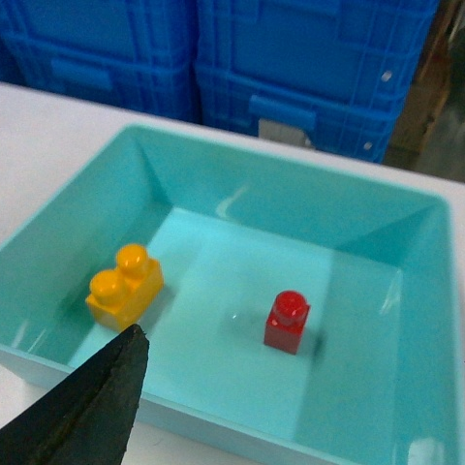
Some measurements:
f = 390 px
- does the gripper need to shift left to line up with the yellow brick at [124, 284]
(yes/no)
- Yes.
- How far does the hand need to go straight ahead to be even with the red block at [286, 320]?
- About 15.8 centimetres.
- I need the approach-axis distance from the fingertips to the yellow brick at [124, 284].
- About 17.2 centimetres.
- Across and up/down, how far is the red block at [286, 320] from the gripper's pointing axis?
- Right 0.2 centimetres, down 13.6 centimetres.
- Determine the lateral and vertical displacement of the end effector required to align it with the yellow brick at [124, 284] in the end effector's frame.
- Left 12.6 centimetres, down 11.3 centimetres.
